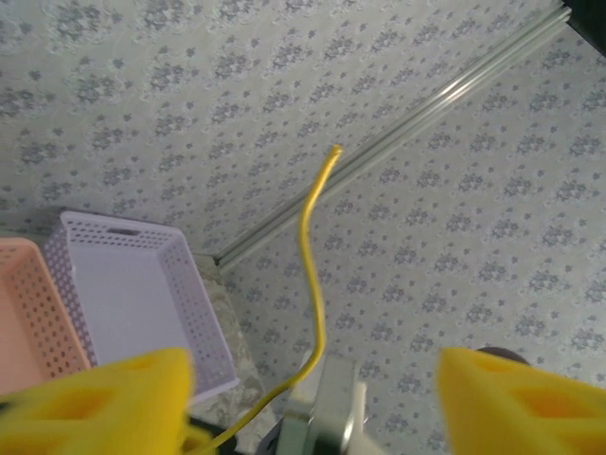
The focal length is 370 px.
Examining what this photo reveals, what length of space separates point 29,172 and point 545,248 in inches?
33.88

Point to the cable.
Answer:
(314,284)

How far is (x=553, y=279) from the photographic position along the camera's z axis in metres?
0.676

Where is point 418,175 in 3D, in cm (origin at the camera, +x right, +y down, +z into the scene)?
(24.6, -11.5, 82.0)

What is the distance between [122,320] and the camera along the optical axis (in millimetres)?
642

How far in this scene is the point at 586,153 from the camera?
0.680m

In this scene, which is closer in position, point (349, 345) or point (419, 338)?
point (419, 338)

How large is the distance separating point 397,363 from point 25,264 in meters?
0.683

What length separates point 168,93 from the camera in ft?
1.664

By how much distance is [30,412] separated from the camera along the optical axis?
0.063 m

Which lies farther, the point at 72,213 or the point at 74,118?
the point at 72,213

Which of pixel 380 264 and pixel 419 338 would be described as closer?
pixel 419 338

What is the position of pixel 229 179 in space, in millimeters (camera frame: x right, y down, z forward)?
(-156, -97, 743)

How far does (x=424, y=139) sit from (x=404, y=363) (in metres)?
0.486

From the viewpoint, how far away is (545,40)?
73.7 centimetres

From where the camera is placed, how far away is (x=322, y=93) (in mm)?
646

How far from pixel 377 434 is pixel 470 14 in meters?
0.829

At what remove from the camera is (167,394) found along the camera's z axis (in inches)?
3.23
